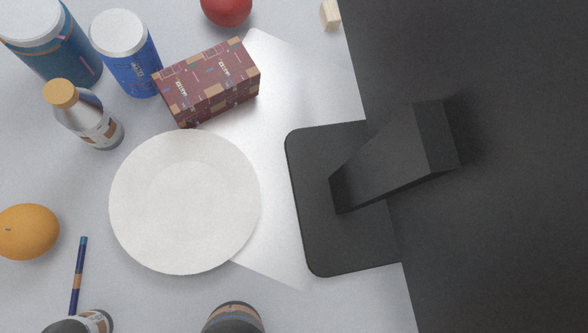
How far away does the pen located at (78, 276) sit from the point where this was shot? Around 0.45 meters.
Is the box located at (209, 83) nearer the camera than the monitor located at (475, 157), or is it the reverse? Should be the monitor.
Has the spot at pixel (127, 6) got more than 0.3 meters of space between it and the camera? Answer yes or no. yes
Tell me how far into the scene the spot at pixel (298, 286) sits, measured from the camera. 0.50 meters from the camera.
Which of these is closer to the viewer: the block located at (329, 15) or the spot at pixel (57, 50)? Should be the spot at pixel (57, 50).
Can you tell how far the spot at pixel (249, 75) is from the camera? 0.49 meters or so.
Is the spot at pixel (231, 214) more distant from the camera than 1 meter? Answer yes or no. no
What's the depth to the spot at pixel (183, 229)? 0.49 meters from the camera.
